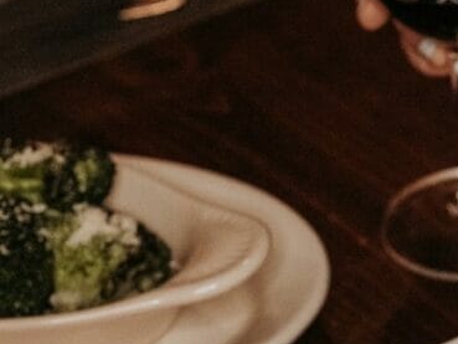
* **sensor-to-broccoli floret at <102, 257> distance:** 89.5 centimeters.
* **additional distance the surface at <124, 26> beyond the surface at <19, 342>:** 32.7 centimeters.
* **depth to the surface at <313, 83>:** 111.9 centimeters.
* **est. distance the surface at <19, 342> to the broccoli floret at <102, 257>:** 5.7 centimeters.
* **direct distance the surface at <313, 83>–the surface at <277, 158>:** 7.5 centimeters.
* **the surface at <277, 158> depth:** 106.0 centimeters.
